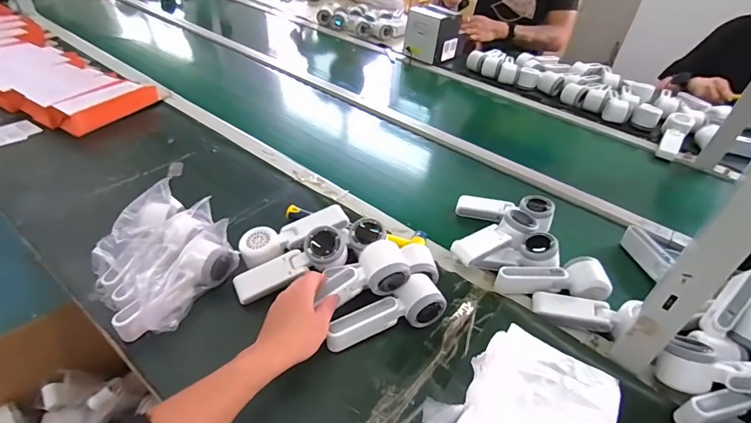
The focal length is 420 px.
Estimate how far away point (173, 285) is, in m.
0.549
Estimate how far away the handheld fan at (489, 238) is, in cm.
68.5
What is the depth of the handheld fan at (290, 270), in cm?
61.0
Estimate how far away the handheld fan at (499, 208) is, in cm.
76.8
